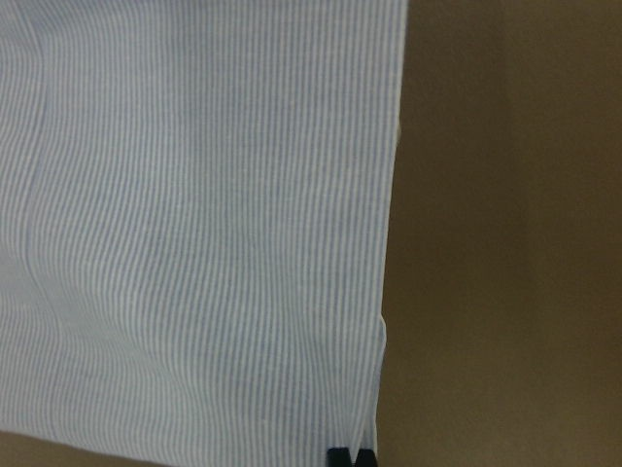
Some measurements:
how far apart pixel x=496, y=305 and pixel x=299, y=367
[1] 5.3 centimetres [2] 14.1 centimetres [3] 23.1 centimetres [4] 8.7 centimetres
-> 4
Along the viewing direction, how far away is pixel x=245, y=365?
[1] 32.6 centimetres [2] 17.1 centimetres [3] 117.9 centimetres [4] 62.0 centimetres
-> 2
Pixel x=32, y=53 is how far from the camera?
[1] 19.2 centimetres [2] 12.9 centimetres
-> 1
Estimate the camera's range to pixel x=244, y=72.
[1] 16.9 centimetres [2] 10.1 centimetres [3] 28.1 centimetres
-> 1
For this image, is pixel x=47, y=157 less than 10 centimetres away from the camera?
[1] No [2] Yes
-> 1
